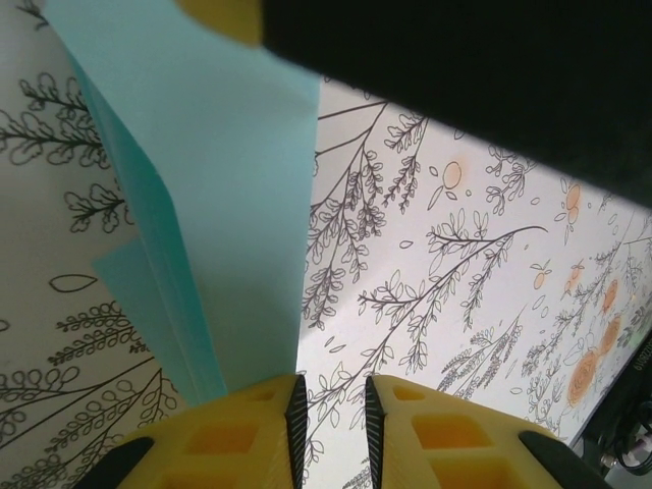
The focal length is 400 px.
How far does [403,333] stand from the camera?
5.21 inches

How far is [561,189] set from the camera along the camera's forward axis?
177mm

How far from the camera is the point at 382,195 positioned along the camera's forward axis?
112 mm

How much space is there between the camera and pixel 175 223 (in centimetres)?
7.5

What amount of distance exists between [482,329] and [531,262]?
4.0cm

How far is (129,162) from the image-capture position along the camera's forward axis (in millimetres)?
70

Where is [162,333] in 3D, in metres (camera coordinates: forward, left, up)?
(0.083, 0.035, -0.018)

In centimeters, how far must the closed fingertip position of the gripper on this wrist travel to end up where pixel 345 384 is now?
2.9

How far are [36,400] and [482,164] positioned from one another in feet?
0.448

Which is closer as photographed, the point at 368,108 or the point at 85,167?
the point at 85,167

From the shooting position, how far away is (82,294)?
0.238ft

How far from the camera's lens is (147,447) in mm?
60

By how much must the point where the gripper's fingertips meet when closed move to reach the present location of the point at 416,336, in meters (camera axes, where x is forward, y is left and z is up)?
(0.043, -0.028, 0.003)

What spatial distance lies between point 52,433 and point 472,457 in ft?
0.249

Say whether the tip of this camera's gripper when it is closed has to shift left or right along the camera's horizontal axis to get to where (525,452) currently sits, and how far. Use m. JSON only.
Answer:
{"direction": "right", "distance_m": 0.027}

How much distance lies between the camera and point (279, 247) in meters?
0.089

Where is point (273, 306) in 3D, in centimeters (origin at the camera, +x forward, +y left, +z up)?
(9.1, 1.3, -1.4)

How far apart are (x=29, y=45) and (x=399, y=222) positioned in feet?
0.302

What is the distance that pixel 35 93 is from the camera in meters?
0.062

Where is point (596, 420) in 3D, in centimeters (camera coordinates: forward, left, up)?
(29.8, -20.2, -13.3)

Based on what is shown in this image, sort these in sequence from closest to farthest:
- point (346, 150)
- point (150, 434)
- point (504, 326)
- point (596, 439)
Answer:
point (150, 434) < point (346, 150) < point (504, 326) < point (596, 439)

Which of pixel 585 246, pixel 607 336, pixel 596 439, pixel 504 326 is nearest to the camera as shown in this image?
pixel 504 326

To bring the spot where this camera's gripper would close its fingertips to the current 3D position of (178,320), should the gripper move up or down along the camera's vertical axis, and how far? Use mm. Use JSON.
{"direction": "up", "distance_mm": 19}

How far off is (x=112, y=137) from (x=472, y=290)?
129mm

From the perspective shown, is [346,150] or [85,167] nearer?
[85,167]

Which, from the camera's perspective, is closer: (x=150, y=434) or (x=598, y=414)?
(x=150, y=434)
